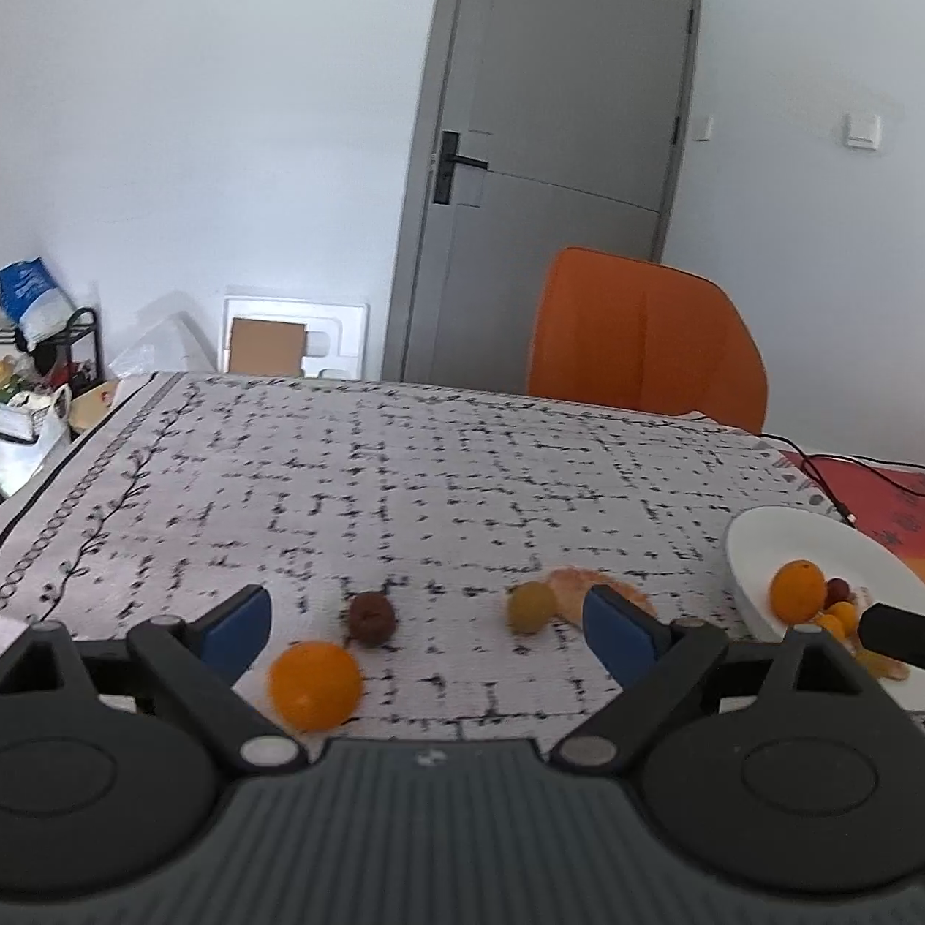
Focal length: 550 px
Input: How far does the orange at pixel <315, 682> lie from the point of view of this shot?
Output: 19.5 centimeters, roughly.
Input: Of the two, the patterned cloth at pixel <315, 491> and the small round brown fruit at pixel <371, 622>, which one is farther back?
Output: The patterned cloth, it's more distant.
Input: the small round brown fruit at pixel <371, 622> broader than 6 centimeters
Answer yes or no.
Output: No
